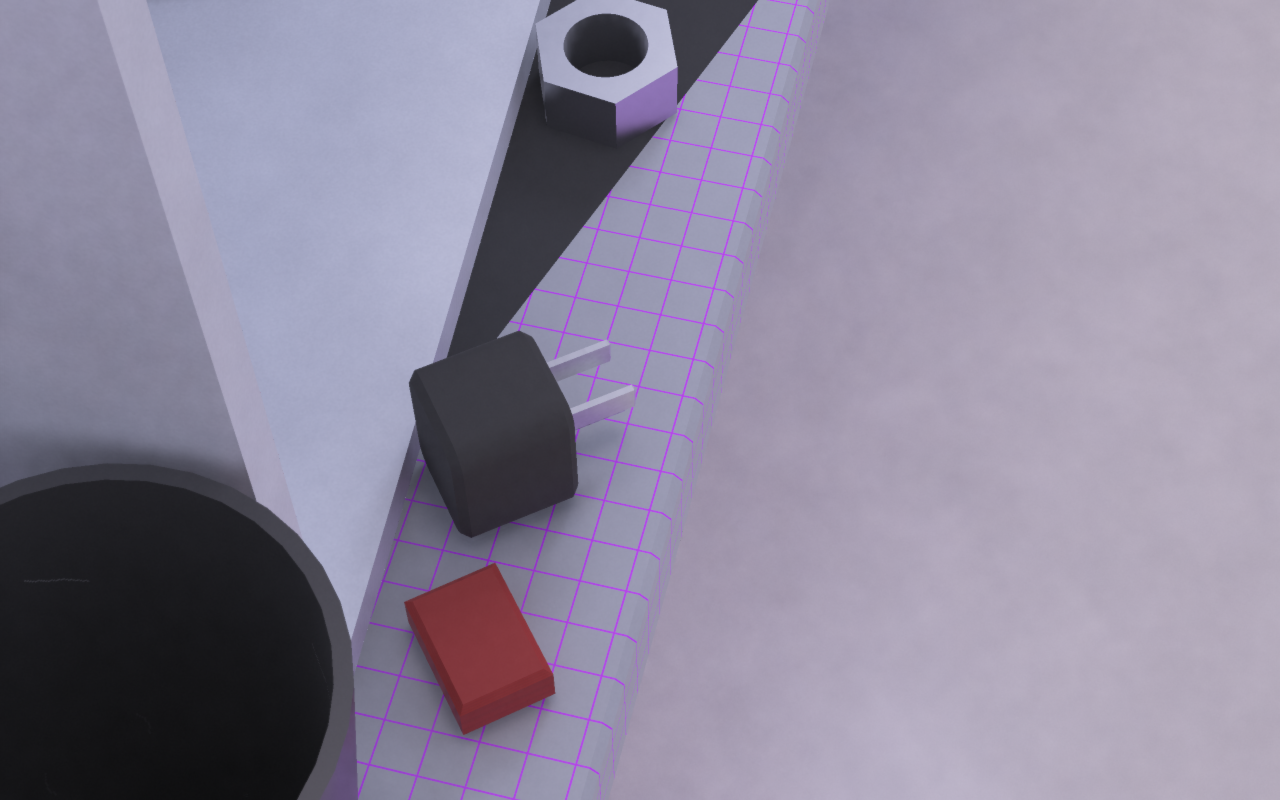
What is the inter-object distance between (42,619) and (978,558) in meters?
1.121

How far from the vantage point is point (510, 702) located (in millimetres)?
431

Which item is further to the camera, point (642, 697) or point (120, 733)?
point (642, 697)

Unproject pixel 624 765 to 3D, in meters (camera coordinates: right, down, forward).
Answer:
(-0.010, 0.231, 1.349)

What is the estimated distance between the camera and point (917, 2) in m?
1.698

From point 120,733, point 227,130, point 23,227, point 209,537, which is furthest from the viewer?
point 227,130

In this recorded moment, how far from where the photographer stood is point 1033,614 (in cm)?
140.4

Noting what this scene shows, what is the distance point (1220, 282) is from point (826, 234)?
287 millimetres

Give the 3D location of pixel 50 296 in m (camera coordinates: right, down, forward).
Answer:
(-0.085, -0.015, 0.307)

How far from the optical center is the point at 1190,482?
145.7cm

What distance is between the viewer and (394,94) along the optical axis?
51.2cm

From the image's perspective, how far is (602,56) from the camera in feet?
1.741

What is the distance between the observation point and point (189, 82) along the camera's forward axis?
51.5 cm

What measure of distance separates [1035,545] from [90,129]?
3.987 feet

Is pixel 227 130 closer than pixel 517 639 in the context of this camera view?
No

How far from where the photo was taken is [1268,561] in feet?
4.671

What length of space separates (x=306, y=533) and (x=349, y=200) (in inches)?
3.48
